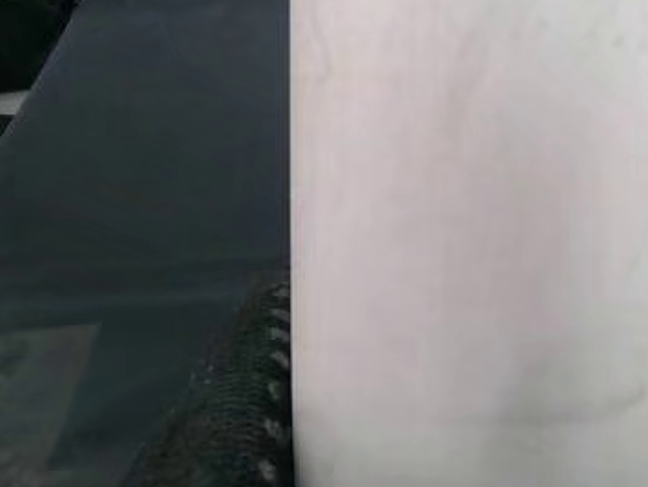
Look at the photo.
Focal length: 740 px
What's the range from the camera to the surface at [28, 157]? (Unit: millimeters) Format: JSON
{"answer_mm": 290}
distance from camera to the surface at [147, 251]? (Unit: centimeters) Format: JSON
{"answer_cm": 24.0}
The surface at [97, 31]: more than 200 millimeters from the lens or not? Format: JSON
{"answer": true}
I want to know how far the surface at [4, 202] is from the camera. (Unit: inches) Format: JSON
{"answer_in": 10.7}
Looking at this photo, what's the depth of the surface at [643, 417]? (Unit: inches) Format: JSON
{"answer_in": 2.2}
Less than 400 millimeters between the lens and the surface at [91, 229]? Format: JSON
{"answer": true}
